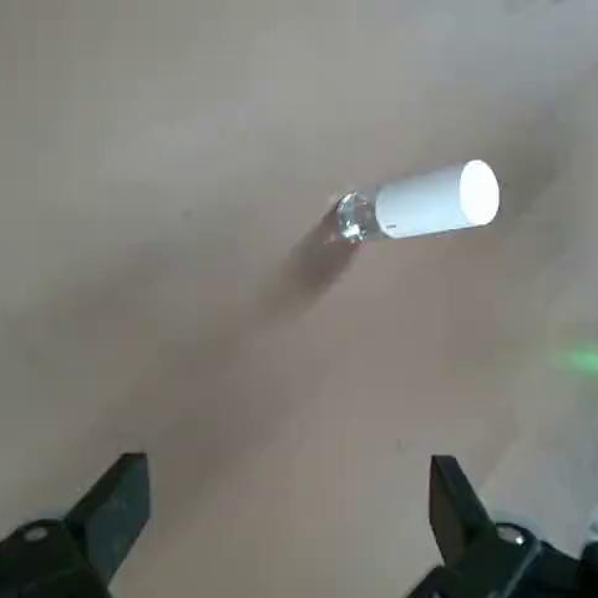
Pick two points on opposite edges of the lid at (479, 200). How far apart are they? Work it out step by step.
Physical span: about 5.9 cm
Opposite edges: (479, 161), (479, 224)
Span in pixels = 224 - 161 = 63 px
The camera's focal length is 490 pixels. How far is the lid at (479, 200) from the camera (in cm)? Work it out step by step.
Depth = focal length * physical span / span in pixels = 490 * 5.9 / 63 = 45.9 cm
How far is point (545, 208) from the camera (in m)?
0.866
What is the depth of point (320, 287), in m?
0.560
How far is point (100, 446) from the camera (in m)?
0.413
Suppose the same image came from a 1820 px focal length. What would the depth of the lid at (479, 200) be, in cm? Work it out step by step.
Depth = focal length * physical span / span in pixels = 1820 * 5.9 / 63 = 170.4 cm
